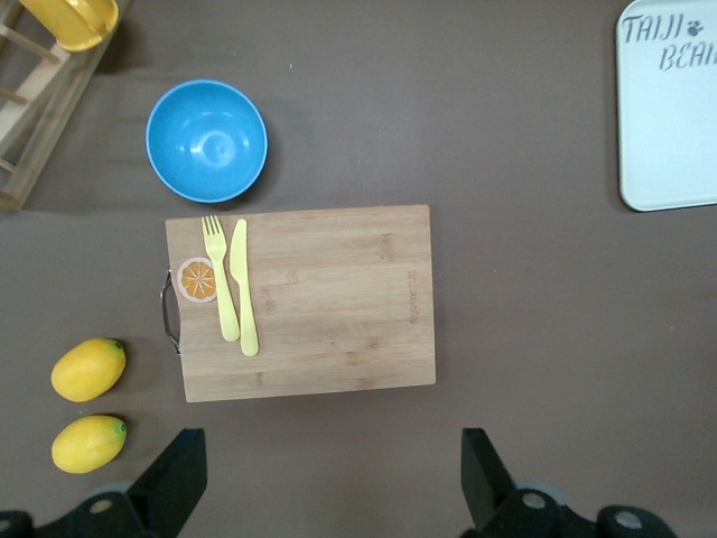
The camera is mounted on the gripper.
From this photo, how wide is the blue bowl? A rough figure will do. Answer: About 134 millimetres across.
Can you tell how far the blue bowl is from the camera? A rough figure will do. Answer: Roughly 525 millimetres.
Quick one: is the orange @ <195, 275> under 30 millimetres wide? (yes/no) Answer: no
